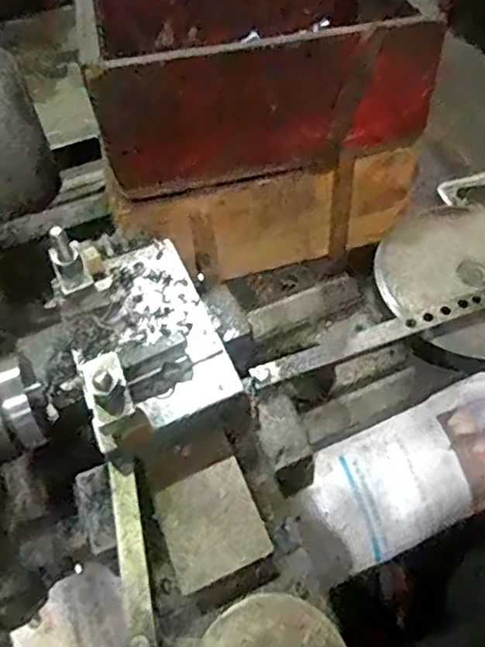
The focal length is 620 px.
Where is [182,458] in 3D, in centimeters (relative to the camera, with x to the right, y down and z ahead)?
(-4.6, 10.3, 50.3)

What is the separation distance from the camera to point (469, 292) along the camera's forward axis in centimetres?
58.9

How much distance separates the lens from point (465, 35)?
7.956 ft

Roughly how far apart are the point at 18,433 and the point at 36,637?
22.1 centimetres

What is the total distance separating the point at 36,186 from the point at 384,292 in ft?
1.299

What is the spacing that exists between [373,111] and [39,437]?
45.6 centimetres

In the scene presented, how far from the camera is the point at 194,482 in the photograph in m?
0.489

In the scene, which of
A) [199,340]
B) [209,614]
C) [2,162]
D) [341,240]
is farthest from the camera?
[341,240]

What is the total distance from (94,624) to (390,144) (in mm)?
555

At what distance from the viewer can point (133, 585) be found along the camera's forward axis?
431 mm

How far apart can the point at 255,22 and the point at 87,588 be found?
66.0cm

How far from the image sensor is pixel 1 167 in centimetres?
65.4

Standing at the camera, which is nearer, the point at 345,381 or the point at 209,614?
the point at 209,614

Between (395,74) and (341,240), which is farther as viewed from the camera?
(341,240)

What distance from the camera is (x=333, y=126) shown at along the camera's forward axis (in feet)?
2.117

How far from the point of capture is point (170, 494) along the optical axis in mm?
486

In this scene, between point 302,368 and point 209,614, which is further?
point 302,368

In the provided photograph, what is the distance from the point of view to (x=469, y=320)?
1.844 feet

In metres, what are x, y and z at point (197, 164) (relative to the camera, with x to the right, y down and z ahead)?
(-0.048, -0.170, 0.643)

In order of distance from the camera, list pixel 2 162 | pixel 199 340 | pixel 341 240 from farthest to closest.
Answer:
1. pixel 341 240
2. pixel 2 162
3. pixel 199 340

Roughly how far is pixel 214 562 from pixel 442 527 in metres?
0.271

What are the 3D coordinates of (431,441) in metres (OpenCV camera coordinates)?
(0.187, 0.114, 0.620)

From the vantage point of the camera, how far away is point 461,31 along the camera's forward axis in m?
2.427
